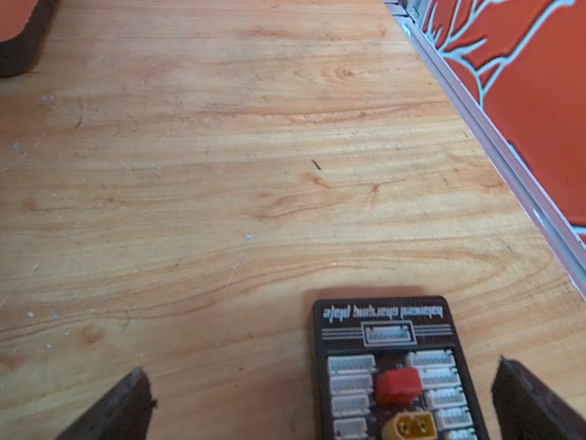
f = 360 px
1. Horizontal alignment with the black charging board seen at 399,409 requires moving which way, left or right?
Right
2. How much further along its pointing direction must the tool tip go to reach the level of the black charging board seen at 399,409 (cm)?
About 3.0 cm
